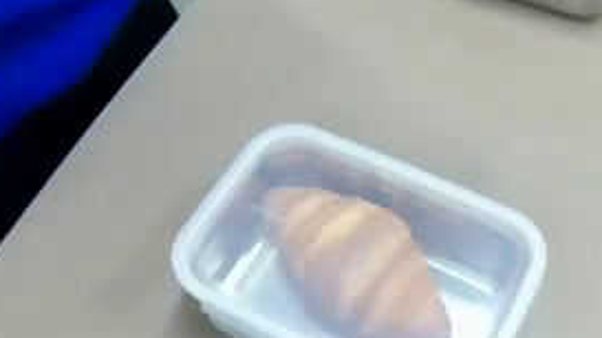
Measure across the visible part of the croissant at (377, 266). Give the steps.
Actual size: about 7.6 cm
Endpoints: (304, 303), (419, 246)
Apparent size = sqrt((419 - 304)^2 + (303 - 246)^2) = 128 px
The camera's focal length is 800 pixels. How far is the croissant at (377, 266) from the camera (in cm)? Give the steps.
Distance = focal length * actual size / apparent size = 800 * 7.6 / 128 = 47.5 cm
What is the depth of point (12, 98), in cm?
55.8
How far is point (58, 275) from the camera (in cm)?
51.4
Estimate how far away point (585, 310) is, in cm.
47.4
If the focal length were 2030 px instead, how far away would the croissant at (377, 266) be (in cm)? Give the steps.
Distance = focal length * actual size / apparent size = 2030 * 7.6 / 128 = 120.5 cm
